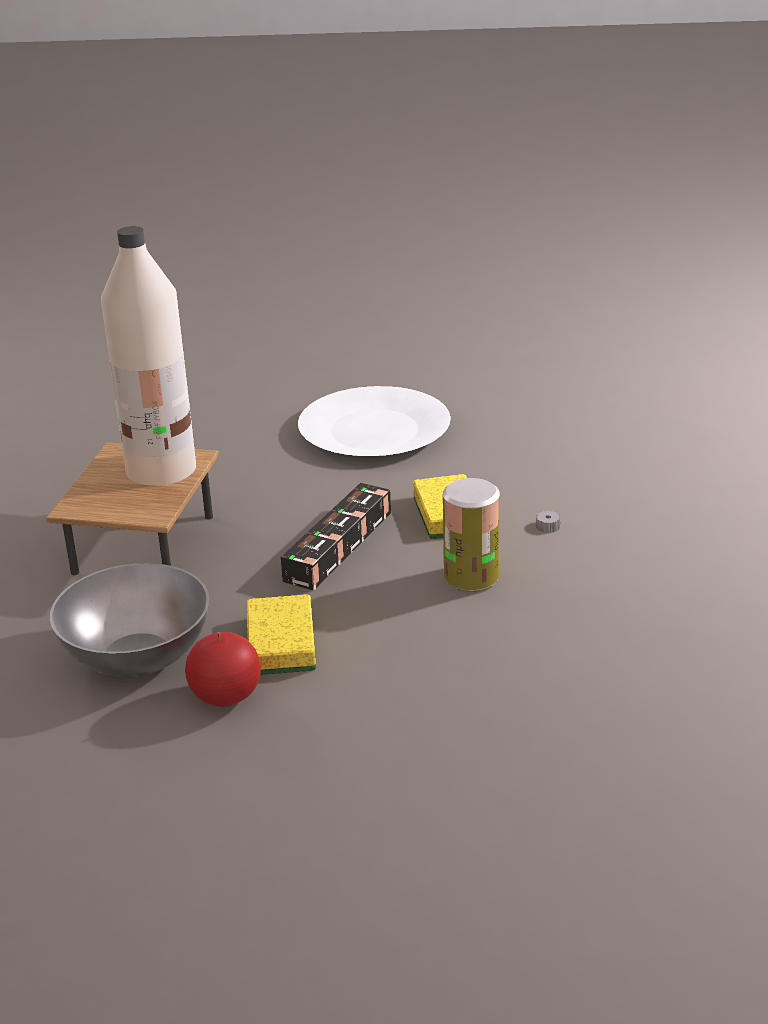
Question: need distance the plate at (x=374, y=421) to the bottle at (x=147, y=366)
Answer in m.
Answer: Roughly 0.48 metres

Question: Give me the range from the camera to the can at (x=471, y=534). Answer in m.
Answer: Roughly 1.66 metres

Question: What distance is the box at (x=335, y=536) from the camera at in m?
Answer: Roughly 1.76 metres

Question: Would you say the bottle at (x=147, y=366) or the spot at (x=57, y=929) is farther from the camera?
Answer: The bottle at (x=147, y=366)

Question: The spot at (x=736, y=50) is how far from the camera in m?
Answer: Roughly 3.91 metres

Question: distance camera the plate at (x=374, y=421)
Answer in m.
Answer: Roughly 2.09 metres

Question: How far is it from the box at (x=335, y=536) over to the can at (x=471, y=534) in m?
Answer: Roughly 0.19 metres

